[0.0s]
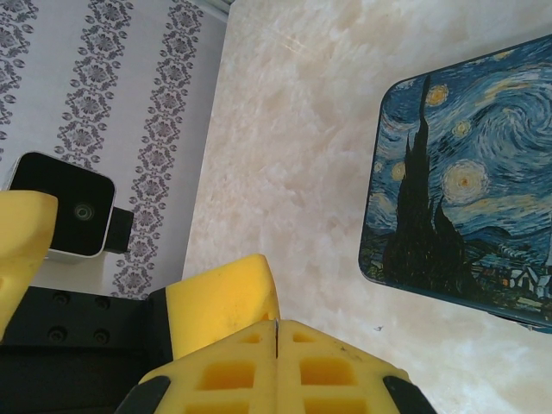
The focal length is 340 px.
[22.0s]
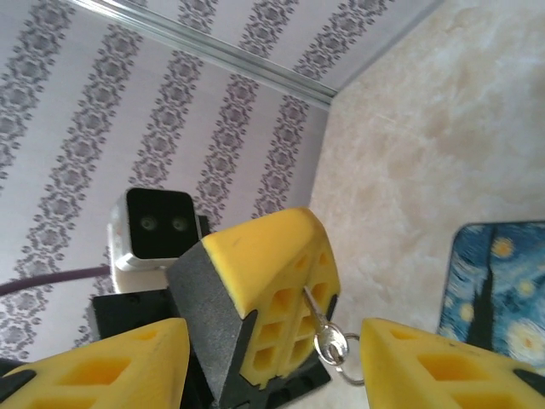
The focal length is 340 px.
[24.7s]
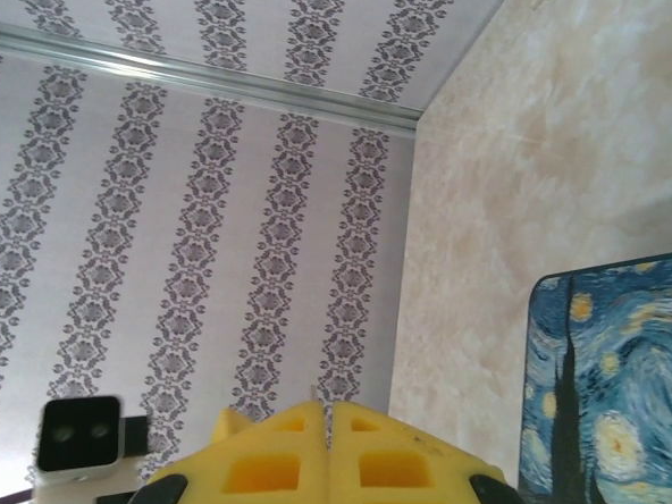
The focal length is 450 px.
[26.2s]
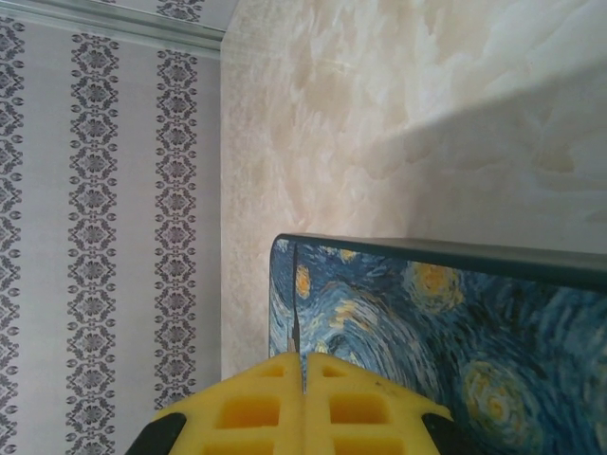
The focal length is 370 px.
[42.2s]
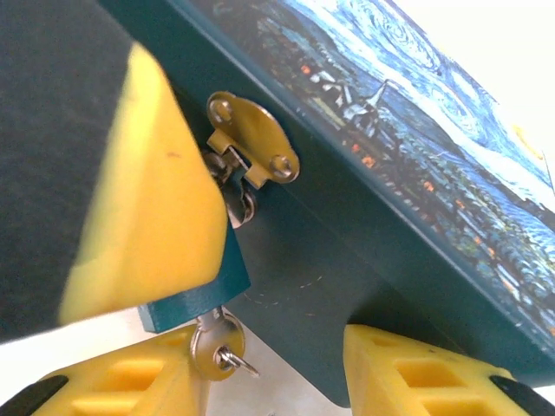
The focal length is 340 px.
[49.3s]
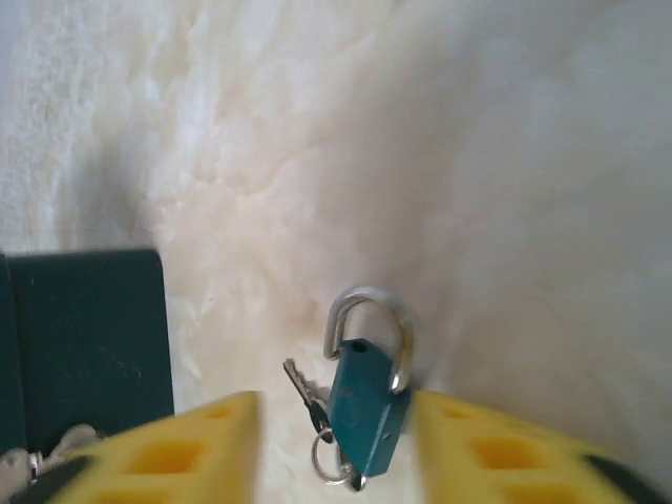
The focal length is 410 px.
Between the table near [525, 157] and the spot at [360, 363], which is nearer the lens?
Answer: The table near [525, 157].
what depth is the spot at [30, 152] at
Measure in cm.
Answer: 36.9 centimetres.
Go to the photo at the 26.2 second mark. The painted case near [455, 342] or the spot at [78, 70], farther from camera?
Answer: The spot at [78, 70].
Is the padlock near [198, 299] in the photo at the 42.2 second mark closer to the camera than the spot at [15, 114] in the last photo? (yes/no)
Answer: Yes.
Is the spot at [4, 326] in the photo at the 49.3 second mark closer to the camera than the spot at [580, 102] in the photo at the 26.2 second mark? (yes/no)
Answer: No.
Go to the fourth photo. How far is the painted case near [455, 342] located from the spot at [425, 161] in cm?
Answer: 13.1 centimetres.
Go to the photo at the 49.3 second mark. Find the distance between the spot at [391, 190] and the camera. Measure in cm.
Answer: 10.7 centimetres.
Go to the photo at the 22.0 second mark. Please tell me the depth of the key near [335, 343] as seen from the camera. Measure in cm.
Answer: 11.2 centimetres.
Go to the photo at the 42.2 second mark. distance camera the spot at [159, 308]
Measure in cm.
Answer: 6.3 centimetres.
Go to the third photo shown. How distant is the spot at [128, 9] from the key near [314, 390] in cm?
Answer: 64.8 centimetres.
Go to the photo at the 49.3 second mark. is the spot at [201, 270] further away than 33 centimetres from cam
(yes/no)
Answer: No.
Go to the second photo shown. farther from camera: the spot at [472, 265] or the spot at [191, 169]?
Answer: The spot at [191, 169].
